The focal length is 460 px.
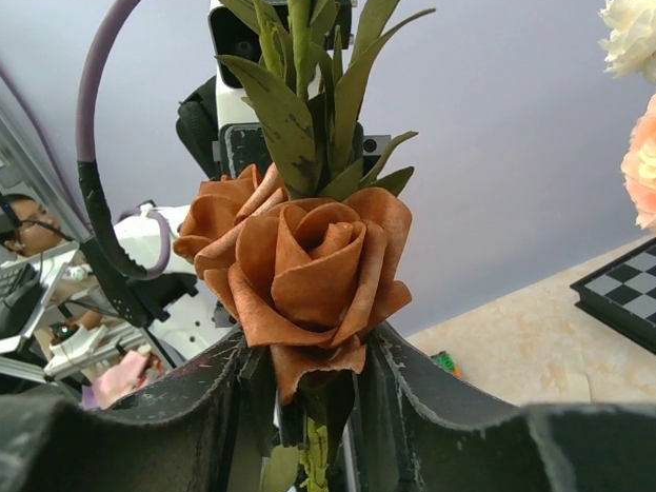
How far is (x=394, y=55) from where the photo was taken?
699 millimetres

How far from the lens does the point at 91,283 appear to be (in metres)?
0.76

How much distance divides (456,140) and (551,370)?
0.38 m

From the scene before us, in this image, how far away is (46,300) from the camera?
701mm

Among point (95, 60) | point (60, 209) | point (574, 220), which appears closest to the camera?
point (95, 60)

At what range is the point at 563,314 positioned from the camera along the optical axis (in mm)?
707

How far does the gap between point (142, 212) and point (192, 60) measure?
33.2 cm

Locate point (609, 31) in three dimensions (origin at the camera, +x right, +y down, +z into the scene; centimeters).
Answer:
(43.5, -33.2, 69.9)

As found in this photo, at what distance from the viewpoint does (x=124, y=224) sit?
456 mm

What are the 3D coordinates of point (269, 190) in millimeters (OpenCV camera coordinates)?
(-16, -15, 125)

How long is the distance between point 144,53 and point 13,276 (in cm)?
42.6

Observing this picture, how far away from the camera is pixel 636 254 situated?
695 mm

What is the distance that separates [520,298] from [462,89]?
0.36 meters

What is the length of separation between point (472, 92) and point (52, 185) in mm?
691

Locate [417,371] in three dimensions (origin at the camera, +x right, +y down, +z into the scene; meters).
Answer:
(0.017, 0.024, 0.089)

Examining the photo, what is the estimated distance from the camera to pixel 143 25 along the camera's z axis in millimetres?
660

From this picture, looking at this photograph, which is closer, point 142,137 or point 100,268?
point 100,268

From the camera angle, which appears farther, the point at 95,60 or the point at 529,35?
the point at 529,35

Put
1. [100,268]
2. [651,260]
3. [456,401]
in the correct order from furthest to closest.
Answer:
1. [651,260]
2. [100,268]
3. [456,401]

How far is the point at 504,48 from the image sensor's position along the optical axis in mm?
704

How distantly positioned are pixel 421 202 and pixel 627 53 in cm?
53.9

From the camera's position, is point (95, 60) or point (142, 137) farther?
point (142, 137)

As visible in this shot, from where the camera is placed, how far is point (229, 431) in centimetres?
7.4
